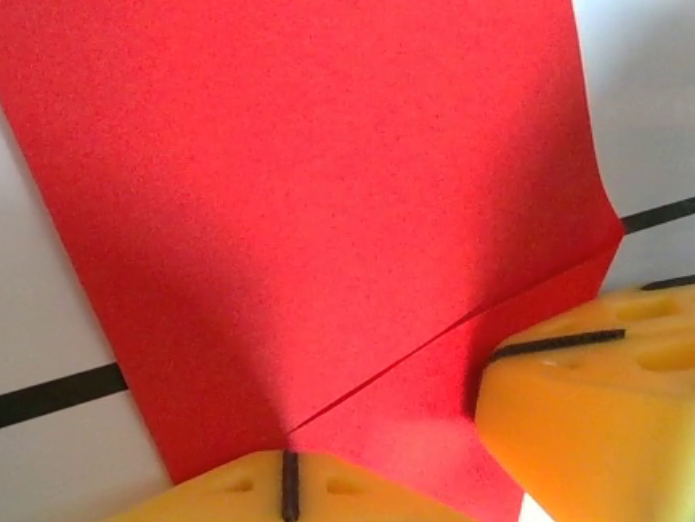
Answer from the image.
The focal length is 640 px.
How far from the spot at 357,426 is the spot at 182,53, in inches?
about 2.5 in
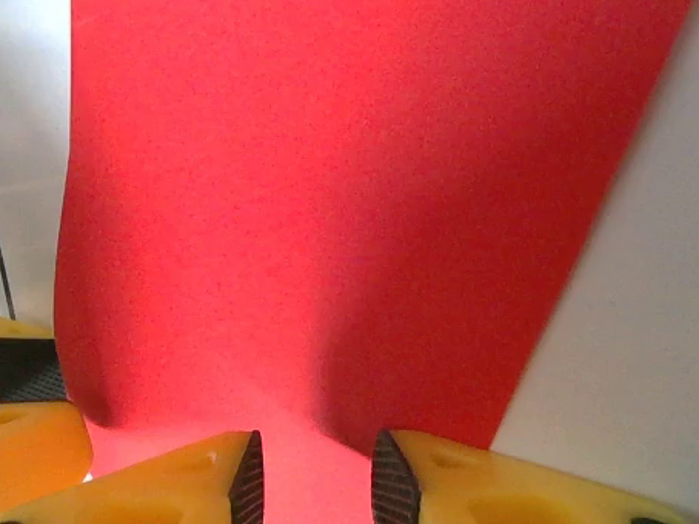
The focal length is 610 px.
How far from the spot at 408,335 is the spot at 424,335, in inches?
about 0.1 in
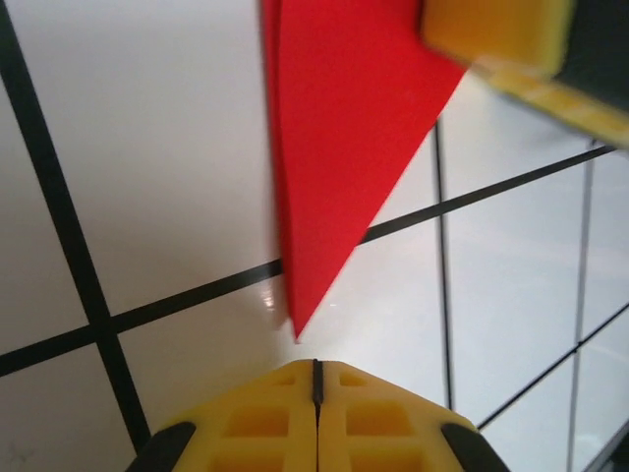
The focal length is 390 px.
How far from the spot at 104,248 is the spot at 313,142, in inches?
about 2.0 in
